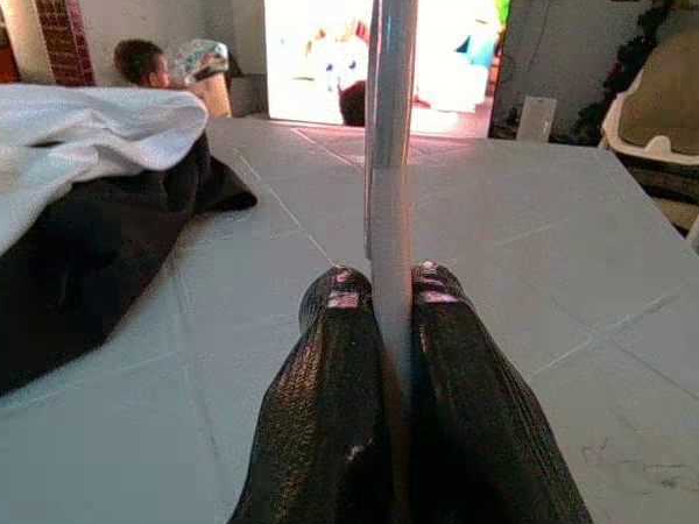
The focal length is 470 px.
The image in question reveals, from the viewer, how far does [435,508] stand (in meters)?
0.065

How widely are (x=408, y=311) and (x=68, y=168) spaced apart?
11.19 inches

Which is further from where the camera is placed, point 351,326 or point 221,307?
point 221,307

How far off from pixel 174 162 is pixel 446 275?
33.7 cm

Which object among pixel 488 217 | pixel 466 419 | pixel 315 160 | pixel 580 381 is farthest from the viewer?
pixel 315 160

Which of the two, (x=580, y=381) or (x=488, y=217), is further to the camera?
(x=488, y=217)

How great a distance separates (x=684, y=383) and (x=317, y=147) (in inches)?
18.54

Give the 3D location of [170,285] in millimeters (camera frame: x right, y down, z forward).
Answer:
(-111, 15, 292)

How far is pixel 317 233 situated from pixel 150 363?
17.4 centimetres

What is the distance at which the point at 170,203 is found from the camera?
34.4 centimetres

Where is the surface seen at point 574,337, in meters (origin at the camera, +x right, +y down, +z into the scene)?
(0.127, 0.042, 0.267)

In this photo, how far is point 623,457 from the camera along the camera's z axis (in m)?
0.191

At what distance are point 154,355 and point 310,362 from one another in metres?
0.194

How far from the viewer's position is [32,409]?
0.651 ft

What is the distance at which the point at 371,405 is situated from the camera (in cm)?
6.1

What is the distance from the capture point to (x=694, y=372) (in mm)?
243

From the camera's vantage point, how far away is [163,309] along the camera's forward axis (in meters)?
0.269

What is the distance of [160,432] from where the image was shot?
195 mm

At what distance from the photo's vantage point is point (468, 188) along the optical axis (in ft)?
1.615

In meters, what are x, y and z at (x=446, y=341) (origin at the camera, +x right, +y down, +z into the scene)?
(0.014, 0.012, 0.069)

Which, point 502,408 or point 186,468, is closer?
point 502,408

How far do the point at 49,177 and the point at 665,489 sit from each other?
337 millimetres

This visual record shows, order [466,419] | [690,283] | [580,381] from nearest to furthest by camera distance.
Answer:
[466,419] < [580,381] < [690,283]
